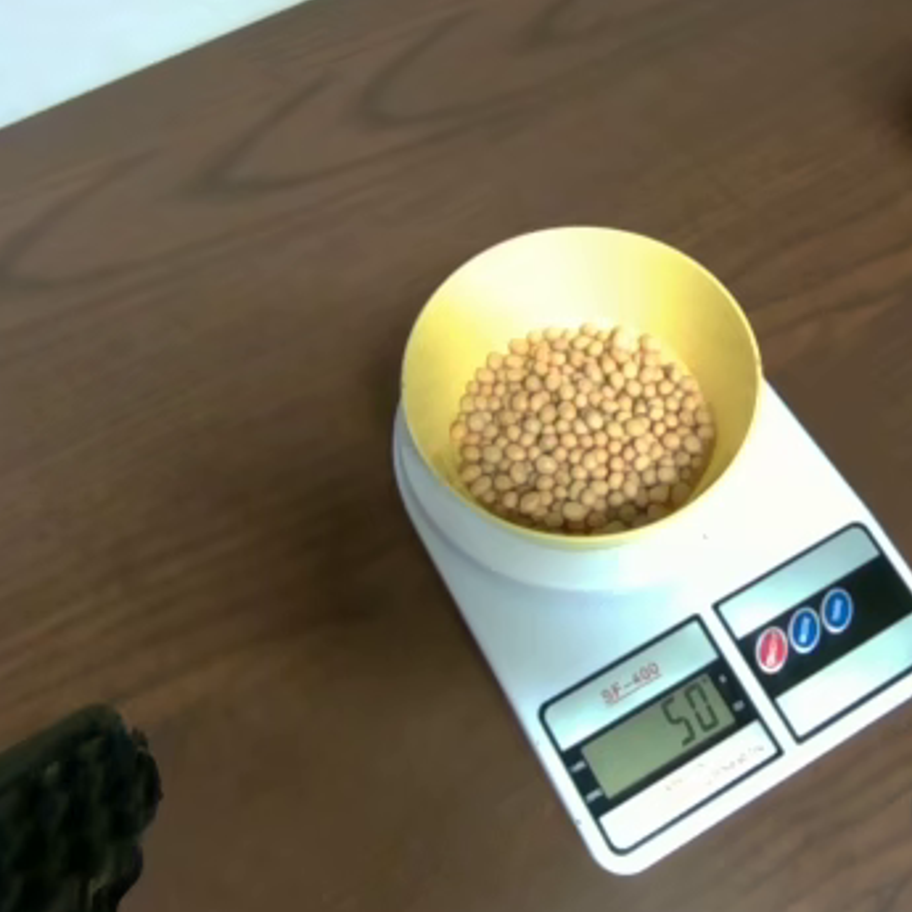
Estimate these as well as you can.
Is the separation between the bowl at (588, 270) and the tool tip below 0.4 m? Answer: yes
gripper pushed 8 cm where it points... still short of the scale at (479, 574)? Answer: yes
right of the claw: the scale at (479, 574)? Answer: no
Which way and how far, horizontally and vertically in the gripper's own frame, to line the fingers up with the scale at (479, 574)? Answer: left 0.022 m; down 0.109 m
